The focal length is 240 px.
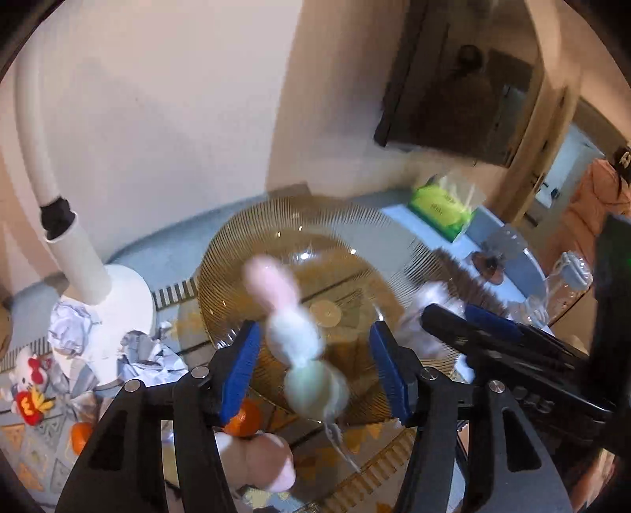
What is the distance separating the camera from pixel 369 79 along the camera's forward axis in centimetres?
26.2

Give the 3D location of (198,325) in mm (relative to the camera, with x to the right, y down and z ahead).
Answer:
(-119, 63, 228)

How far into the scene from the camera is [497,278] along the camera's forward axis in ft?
1.303

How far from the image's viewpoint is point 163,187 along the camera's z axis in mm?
235

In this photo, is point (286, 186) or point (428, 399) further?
point (286, 186)

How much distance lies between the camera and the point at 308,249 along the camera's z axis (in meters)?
0.292

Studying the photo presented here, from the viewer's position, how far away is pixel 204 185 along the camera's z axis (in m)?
0.268

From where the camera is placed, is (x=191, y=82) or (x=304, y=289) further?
(x=304, y=289)

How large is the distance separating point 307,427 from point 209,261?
0.174m

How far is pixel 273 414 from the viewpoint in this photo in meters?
0.184

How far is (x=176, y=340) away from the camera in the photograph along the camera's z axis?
0.209 metres

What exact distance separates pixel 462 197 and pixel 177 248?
526mm

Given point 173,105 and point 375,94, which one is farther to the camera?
point 375,94

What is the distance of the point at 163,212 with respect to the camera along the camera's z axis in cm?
25.9

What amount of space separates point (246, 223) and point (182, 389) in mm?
207

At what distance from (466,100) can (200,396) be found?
44.9 centimetres

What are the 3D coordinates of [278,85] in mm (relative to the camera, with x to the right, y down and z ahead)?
(-39, -202, 218)

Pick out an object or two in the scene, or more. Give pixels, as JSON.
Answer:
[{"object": "blurred plush toy", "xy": [300, 336]}]
